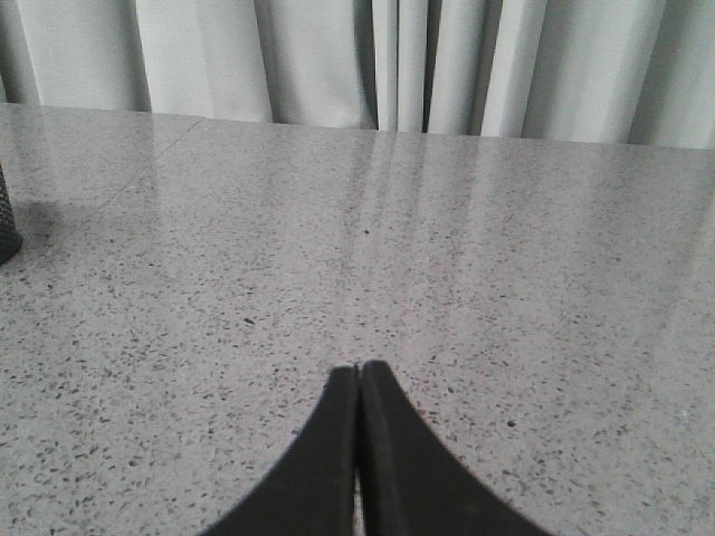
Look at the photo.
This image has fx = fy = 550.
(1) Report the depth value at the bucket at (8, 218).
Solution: 304 mm
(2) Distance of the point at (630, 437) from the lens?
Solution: 213 mm
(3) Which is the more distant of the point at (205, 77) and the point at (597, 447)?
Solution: the point at (205, 77)
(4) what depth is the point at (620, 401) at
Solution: 231 mm
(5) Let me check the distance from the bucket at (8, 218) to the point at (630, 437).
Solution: 325 mm
